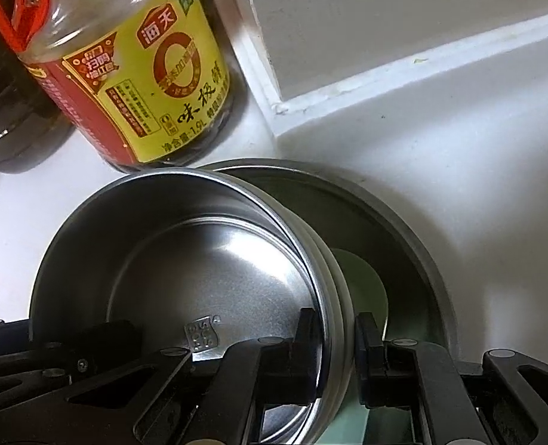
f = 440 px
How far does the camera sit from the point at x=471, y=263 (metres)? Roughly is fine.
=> 0.23 m
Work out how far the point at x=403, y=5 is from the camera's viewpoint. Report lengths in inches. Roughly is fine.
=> 8 in
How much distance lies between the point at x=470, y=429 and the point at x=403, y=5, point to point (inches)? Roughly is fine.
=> 8 in
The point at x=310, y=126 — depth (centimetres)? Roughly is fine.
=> 23 cm
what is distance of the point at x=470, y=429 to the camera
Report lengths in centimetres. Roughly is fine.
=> 6 cm
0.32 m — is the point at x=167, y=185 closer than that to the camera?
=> Yes
